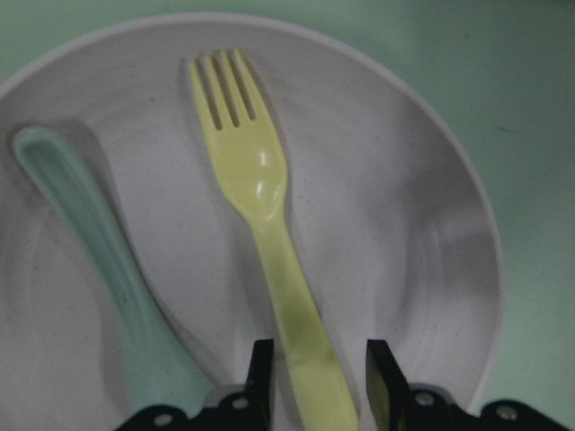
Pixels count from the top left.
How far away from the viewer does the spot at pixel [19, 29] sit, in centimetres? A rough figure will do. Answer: 14cm
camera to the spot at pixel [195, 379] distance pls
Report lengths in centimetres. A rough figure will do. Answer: 16cm
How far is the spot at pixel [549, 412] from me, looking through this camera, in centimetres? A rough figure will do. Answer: 19cm
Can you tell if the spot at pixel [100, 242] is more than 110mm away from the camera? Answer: yep
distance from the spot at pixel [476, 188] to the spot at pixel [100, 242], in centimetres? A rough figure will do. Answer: 13cm
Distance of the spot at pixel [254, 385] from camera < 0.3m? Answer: yep
